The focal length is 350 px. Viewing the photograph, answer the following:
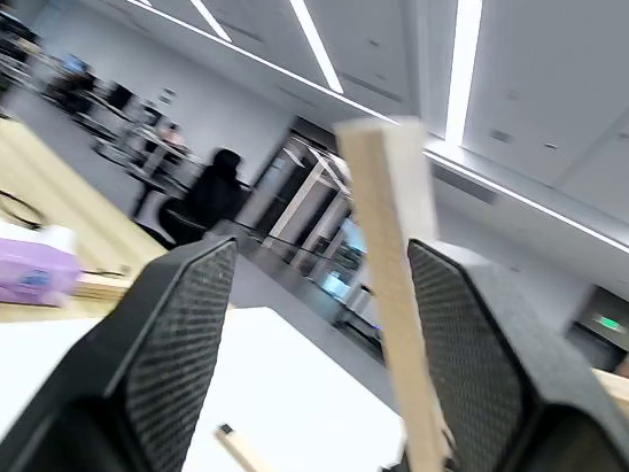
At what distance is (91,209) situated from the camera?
1.00m

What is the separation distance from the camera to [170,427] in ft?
0.21

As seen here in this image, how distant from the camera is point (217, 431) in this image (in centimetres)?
47.3

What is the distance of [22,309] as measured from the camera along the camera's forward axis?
1.561ft

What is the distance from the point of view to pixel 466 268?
6.8cm

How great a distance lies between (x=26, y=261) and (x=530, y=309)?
1.911ft

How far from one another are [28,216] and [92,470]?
88.2cm

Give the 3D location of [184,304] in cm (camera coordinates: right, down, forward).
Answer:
(-2.5, 1.3, 6.9)

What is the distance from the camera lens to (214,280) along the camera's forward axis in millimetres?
84

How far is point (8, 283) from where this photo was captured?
0.45 meters

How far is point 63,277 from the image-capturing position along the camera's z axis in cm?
50.2

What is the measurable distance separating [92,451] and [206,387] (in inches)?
1.18

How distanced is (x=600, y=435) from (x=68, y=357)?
0.08m

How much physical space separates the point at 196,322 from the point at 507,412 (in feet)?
0.20

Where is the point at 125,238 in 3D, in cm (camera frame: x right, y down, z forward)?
(-50.8, 0.6, 95.6)

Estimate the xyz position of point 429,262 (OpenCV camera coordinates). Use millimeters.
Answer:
(27, 6, 81)

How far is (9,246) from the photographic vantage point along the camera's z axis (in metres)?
0.47
